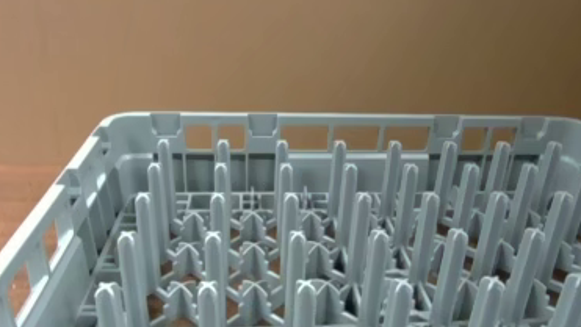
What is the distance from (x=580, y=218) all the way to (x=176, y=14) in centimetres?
46.8

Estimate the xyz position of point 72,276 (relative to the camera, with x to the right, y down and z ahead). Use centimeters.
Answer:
(-15.0, 7.8, 34.9)

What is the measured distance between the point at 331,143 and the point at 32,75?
0.343 meters

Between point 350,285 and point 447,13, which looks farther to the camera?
point 447,13

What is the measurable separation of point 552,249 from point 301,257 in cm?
23.0

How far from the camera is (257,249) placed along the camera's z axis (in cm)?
40.7

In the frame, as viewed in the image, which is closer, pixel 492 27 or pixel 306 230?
pixel 306 230

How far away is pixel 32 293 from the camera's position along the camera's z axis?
0.296 metres

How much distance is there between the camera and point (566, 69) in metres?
0.603

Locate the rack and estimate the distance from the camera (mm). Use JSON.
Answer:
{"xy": [334, 133], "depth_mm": 543}

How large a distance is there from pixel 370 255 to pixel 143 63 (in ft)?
1.185

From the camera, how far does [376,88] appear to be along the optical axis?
600 millimetres

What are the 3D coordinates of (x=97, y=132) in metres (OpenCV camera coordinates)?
(-0.167, -0.027, 0.444)

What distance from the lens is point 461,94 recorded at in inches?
23.94

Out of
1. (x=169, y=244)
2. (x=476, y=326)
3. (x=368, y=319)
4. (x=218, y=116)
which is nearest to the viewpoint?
(x=476, y=326)

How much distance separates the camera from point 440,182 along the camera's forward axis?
505mm

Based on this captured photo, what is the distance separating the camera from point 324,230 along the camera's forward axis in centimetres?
48.3

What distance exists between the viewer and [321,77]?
0.591m
